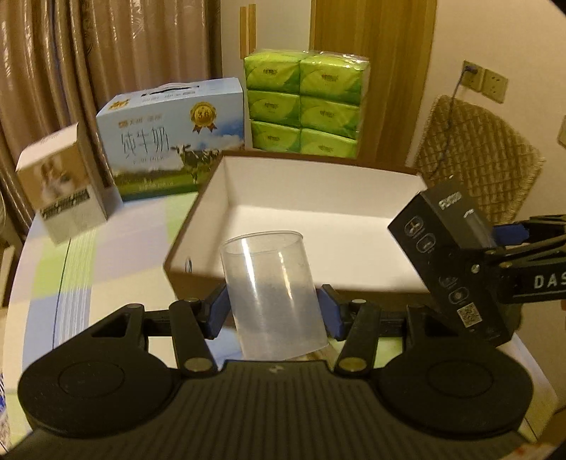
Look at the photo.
So how far away from us is the open cardboard box @ column 318, row 184 in this picture? Give it in cm. Format: JSON

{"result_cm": 43.9}

Need the farther of the spot at pixel column 433, row 281 and the milk carton @ column 170, row 138 from the camera. Format: JSON

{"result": "milk carton @ column 170, row 138"}

Would you say the cluttered counter @ column 88, row 269 lies more than 62 cm from where the camera is? Format: JSON

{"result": false}

